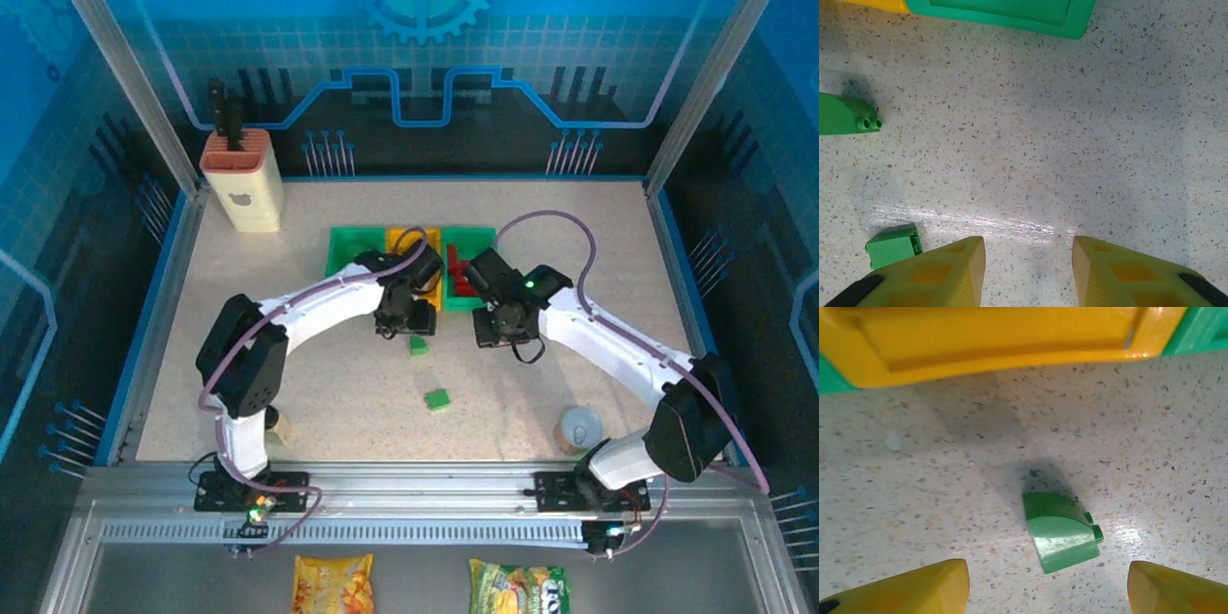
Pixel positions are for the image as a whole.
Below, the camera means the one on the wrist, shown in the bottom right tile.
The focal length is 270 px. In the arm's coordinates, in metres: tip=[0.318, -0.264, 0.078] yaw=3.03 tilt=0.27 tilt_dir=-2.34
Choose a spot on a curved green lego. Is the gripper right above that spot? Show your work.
Curved green lego: pixel (1061, 533)
Spot straight below the gripper: (1035, 531)
Offset right in the image ≈ 0.012 m
Offset up in the image ≈ -0.002 m
Image right, in the arm's axes = (cos(yaw), sin(yaw)) = (cos(3.03), sin(3.03)) = (-0.994, 0.111)
Image up, in the arm's axes = (-sin(yaw), cos(yaw)) = (-0.111, -0.994)
Move = offset right · image right + offset up · image up = 0.012 · (-0.994, 0.111) + (-0.002) · (-0.111, -0.994) = (-0.012, 0.003) m
Goal = tip + move = (0.318, -0.264) + (-0.012, 0.003) = (0.306, -0.261) m
Length of the move = √((-0.012)² + 0.003²) = 0.012 m
Lined up (within 0.02 m)? 0.012 < 0.02, so yes
